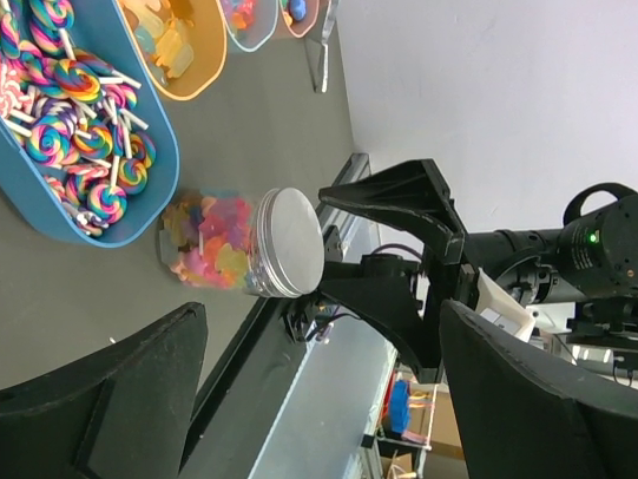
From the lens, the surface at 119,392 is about 9 cm away.
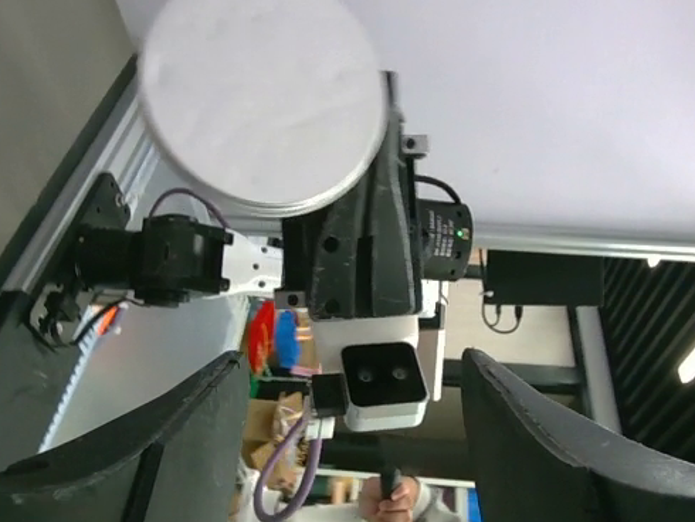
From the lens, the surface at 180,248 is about 52 cm away.
